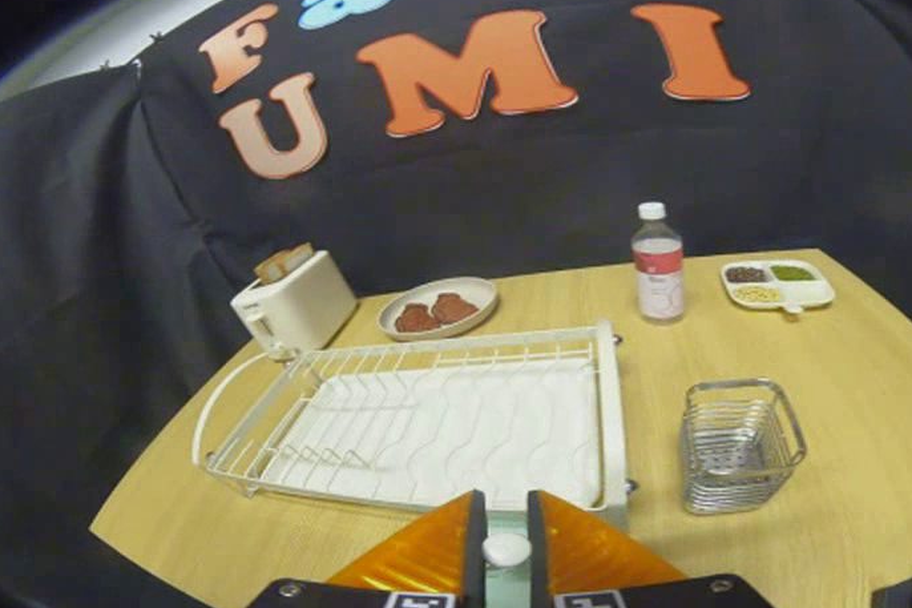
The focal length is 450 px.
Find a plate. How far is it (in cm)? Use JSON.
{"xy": [472, 289], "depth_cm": 76.1}
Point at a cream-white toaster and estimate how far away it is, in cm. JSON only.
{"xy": [295, 309], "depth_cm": 70.9}
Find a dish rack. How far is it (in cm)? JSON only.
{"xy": [743, 455], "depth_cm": 34.6}
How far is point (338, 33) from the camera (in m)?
0.570
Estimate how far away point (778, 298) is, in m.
0.508
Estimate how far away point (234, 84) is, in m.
0.657
